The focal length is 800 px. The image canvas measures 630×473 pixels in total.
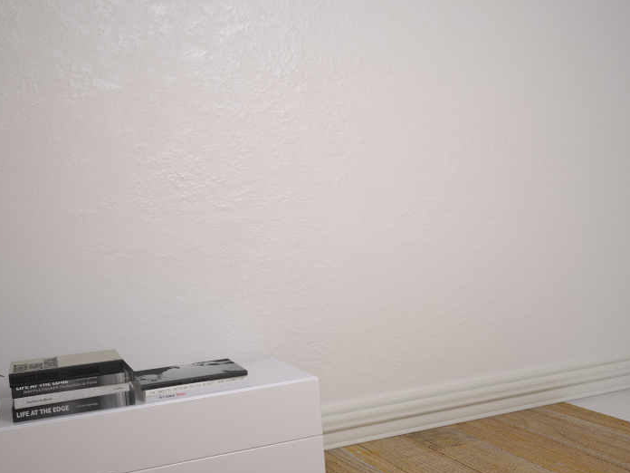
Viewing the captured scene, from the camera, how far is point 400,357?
341 centimetres

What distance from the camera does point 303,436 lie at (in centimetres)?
269

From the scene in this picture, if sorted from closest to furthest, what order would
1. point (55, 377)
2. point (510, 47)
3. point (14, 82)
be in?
point (55, 377) → point (14, 82) → point (510, 47)

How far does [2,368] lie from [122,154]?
86 centimetres

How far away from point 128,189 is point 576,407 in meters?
2.20

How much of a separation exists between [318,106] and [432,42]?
0.61m

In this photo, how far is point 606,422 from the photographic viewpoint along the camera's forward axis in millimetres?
3321

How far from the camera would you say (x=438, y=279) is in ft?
11.4

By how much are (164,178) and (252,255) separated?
0.45 m

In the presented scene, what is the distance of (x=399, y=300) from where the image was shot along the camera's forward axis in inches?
134

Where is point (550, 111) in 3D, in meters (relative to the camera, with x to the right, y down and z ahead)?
(1.09, -0.58, 3.69)

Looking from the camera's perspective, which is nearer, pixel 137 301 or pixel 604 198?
pixel 137 301

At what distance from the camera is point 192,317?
122 inches

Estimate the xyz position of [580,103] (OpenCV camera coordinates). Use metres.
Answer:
(1.26, -0.63, 3.75)

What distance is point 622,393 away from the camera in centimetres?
382

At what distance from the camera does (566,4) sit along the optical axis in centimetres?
372

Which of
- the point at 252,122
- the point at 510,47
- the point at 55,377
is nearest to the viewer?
the point at 55,377

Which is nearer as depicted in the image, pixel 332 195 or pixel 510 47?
pixel 332 195

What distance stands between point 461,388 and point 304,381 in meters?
1.08

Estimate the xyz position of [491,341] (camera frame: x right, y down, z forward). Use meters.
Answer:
(0.80, 0.47, 3.58)

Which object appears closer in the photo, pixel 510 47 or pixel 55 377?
pixel 55 377

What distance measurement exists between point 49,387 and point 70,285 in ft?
1.88

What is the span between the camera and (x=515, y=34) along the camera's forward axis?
3.61 m
